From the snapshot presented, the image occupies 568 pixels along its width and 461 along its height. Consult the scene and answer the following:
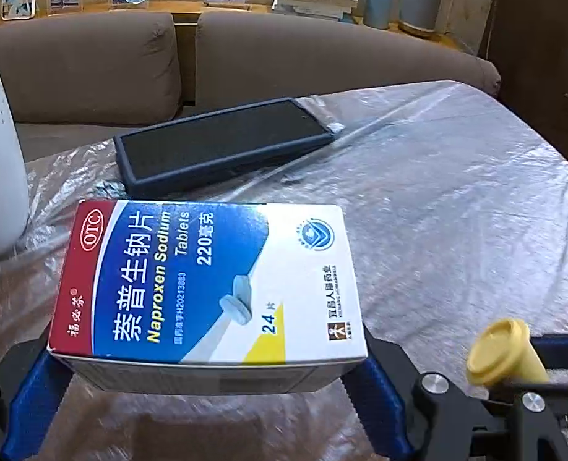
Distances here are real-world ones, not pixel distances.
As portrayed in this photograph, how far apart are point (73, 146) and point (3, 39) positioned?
1.573ft

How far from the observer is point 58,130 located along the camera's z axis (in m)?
1.049

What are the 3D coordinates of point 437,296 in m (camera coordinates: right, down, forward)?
(0.097, 0.041, 0.221)

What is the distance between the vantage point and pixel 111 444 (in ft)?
0.453

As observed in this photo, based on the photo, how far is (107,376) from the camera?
0.282 feet

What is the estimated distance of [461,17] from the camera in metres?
1.169

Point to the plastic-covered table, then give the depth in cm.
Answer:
(485, 212), 28.1 cm

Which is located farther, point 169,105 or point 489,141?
point 169,105

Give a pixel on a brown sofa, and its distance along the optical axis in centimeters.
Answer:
(269, 57), 98.7 centimeters

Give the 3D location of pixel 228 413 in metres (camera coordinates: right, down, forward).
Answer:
(-0.022, 0.085, 0.160)

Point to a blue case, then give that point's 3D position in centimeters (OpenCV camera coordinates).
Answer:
(226, 143), at (-4.1, -6.3, 26.6)

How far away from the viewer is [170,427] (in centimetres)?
15.0

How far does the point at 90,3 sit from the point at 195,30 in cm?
49.6

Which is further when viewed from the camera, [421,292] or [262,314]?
[421,292]

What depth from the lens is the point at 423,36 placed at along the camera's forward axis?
114.1cm

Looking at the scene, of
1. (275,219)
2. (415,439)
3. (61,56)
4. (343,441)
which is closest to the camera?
(415,439)

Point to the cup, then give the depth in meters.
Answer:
[503, 353], 0.147 meters

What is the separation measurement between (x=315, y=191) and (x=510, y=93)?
1.206 m

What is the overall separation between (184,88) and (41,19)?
1.815 feet

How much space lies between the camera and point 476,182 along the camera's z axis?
306 millimetres

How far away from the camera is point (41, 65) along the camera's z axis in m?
0.935
